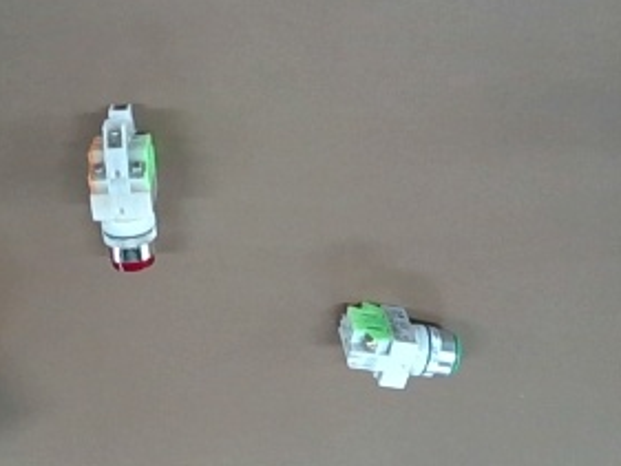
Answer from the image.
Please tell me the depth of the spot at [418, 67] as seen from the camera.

Maybe 0.432 meters.

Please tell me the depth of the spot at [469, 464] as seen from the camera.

Maybe 0.559 meters.

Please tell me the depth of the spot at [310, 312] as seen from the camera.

Maybe 0.494 meters.

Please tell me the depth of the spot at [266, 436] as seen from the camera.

Maybe 0.534 meters.

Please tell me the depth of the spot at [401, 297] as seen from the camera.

Maybe 0.495 meters.

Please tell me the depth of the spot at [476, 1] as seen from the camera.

Maybe 0.419 meters.

